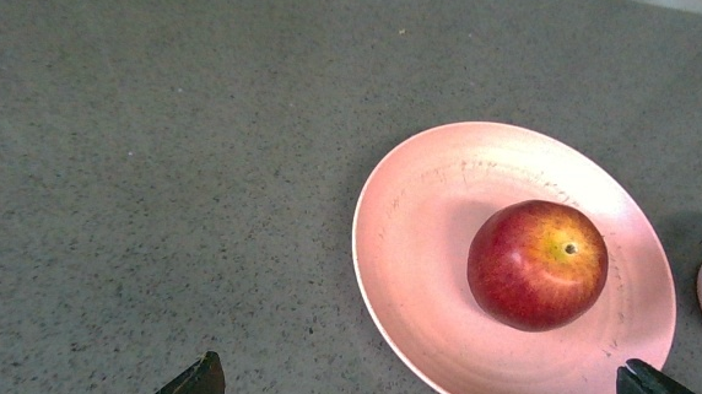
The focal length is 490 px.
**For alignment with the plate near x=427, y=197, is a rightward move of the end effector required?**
Yes.

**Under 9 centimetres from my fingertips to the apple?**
No.

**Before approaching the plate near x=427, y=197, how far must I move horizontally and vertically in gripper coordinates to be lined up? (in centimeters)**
3.3 centimetres right, 6.2 centimetres down.

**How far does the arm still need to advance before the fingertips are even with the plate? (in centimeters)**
25.7 centimetres.

